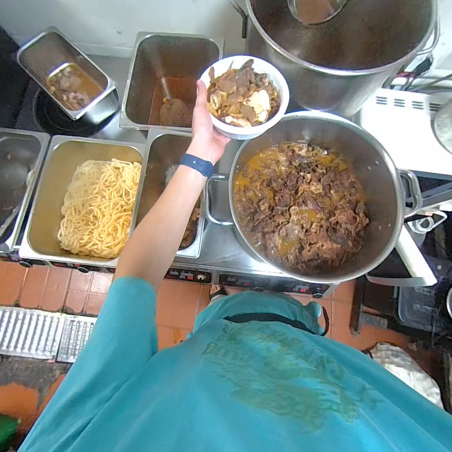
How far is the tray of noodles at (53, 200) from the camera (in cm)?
57.7
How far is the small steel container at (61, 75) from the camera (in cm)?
71.1
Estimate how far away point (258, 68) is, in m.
0.403
